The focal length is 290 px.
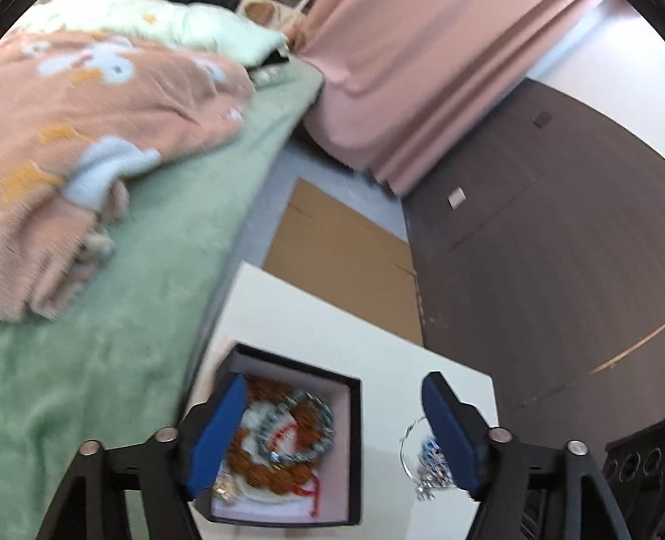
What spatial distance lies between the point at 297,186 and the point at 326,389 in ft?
3.69

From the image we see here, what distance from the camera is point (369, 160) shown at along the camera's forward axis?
1491 millimetres

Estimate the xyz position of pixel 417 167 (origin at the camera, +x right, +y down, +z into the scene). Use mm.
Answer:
(468, -574, 1510)

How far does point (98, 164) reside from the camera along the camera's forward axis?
0.584 feet

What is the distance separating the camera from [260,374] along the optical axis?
7.72 inches

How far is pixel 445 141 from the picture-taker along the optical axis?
137.3cm

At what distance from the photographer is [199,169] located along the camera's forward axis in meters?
0.33

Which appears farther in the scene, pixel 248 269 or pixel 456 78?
pixel 456 78

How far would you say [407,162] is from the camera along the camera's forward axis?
1.51m

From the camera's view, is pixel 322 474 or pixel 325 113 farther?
pixel 325 113

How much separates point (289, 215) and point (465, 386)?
0.88m

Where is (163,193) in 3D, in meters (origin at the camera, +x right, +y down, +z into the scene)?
(-0.184, -0.088, 0.276)

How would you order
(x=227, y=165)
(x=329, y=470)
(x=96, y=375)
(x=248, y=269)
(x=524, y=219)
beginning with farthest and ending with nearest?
1. (x=524, y=219)
2. (x=227, y=165)
3. (x=248, y=269)
4. (x=329, y=470)
5. (x=96, y=375)

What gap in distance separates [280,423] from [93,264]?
202 millimetres

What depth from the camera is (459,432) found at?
0.07 meters

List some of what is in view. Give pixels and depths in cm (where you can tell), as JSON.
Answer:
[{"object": "green bed", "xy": [92, 329], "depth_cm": 16.3}, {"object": "white table", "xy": [311, 333], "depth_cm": 28.2}, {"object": "black jewelry box", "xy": [354, 438], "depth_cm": 18.2}, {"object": "grey-blue bead bracelet", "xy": [316, 412]}, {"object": "dark wall", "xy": [567, 253], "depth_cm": 67.1}, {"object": "pink blanket", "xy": [54, 134]}]

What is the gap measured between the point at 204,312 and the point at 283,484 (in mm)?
160

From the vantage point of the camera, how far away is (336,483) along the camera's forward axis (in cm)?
17.2
